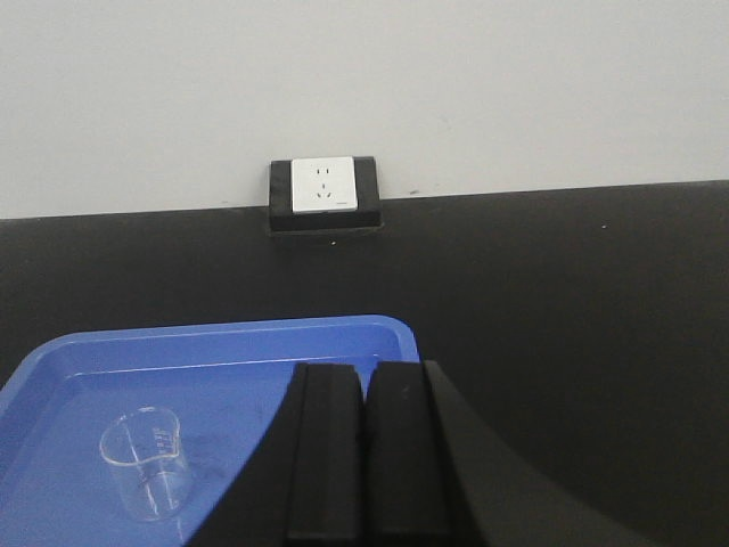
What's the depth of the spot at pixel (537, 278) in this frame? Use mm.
634

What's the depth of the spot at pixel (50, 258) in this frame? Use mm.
709

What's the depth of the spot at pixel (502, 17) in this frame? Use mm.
729

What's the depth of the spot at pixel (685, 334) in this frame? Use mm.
545

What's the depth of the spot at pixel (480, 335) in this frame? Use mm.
549

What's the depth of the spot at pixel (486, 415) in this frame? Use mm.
461

